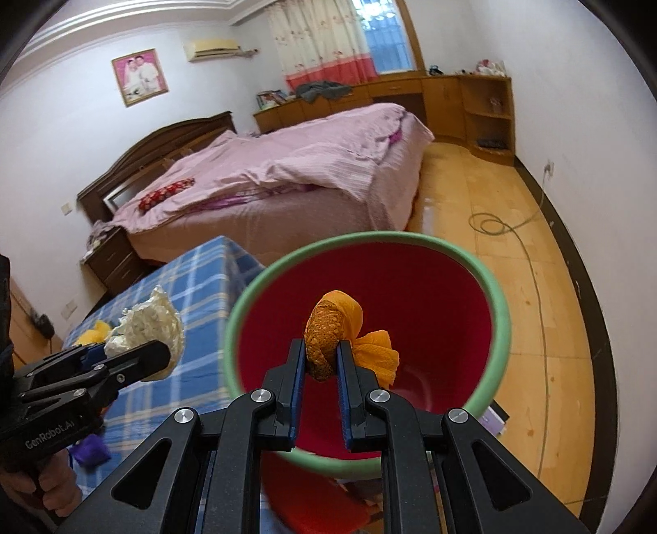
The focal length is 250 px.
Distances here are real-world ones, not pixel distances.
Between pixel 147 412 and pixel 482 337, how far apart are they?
343 millimetres

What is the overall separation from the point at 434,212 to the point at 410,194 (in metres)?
0.286

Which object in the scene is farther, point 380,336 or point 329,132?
point 329,132

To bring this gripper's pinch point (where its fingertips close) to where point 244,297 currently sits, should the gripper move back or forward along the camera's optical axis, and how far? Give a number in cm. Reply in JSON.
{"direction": "forward", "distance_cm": 12.2}

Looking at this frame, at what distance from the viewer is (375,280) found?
1.009 feet

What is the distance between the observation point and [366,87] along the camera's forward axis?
2.239m

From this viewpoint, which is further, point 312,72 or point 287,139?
point 312,72

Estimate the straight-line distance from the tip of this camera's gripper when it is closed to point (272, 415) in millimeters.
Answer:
59

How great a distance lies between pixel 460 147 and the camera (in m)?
2.100

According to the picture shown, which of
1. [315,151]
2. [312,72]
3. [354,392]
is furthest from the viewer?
[312,72]

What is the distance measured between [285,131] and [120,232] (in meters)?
1.623

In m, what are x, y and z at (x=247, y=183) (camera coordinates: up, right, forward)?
(0.368, -0.282, 0.881)

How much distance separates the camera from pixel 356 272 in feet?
0.995

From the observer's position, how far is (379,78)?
2.322m

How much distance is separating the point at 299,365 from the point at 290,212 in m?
0.765

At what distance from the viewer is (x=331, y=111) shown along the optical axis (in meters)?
2.596

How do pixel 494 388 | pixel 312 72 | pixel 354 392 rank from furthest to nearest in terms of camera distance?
pixel 312 72, pixel 494 388, pixel 354 392

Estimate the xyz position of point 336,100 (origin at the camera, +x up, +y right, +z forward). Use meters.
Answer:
(2.153, 0.166, 2.464)

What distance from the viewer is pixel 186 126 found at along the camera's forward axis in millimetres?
2080

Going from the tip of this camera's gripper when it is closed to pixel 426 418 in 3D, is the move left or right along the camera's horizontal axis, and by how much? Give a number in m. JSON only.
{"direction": "right", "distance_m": 0.033}

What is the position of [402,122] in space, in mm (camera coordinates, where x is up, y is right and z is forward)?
(1042, 525, 1373)

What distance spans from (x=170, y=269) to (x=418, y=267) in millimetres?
444

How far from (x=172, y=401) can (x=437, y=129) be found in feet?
9.908

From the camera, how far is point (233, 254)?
19.04 inches

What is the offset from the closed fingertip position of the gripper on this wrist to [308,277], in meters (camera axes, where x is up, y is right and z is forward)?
(0.041, -0.018, 0.166)

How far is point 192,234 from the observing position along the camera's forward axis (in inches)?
43.47
